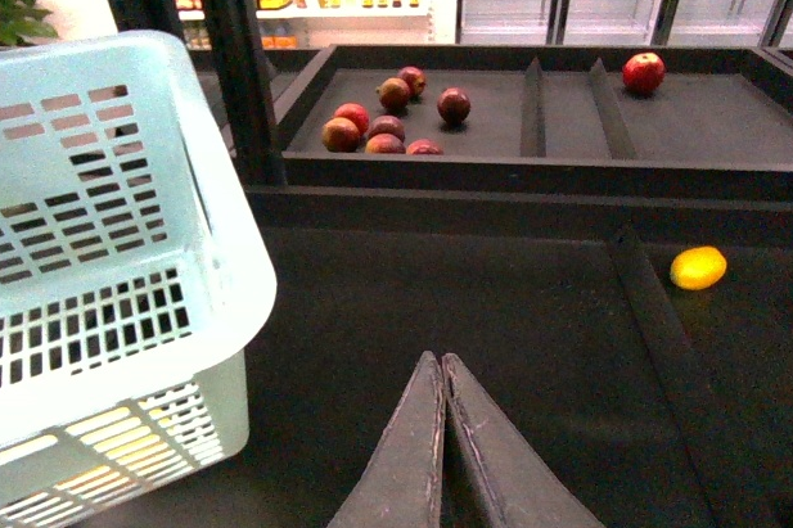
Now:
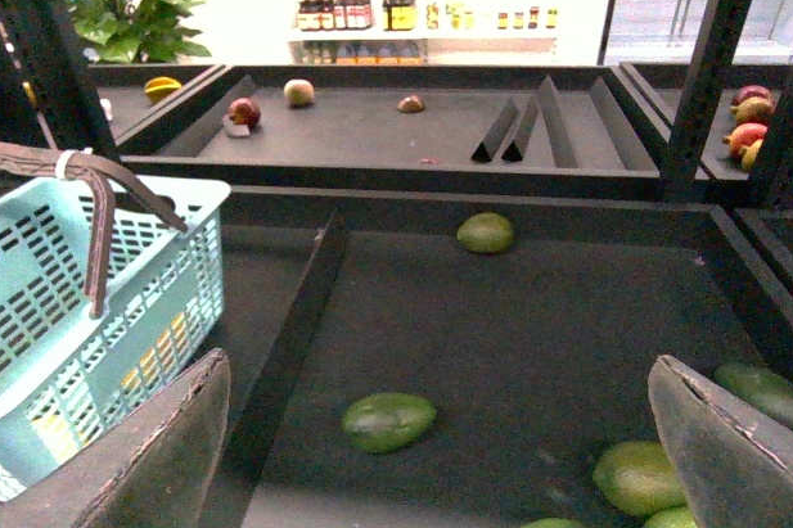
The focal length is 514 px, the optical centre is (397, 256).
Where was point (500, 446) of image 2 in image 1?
hidden
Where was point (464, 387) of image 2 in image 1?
hidden
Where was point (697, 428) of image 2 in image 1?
on the gripper
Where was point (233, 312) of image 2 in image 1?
hidden
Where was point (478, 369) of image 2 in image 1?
hidden
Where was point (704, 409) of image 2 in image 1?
on the gripper
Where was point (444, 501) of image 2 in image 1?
out of view
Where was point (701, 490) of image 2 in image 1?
on the gripper
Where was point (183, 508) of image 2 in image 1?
on the gripper
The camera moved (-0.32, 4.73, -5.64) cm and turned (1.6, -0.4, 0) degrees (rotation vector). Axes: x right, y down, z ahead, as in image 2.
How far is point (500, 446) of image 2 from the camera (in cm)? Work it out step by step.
Match in image 1: hidden, so can't triangulate
Depth by eye ≈ 54.1 cm
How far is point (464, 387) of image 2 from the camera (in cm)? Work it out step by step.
Match in image 1: hidden, so can't triangulate
Depth by eye ≈ 61.4 cm
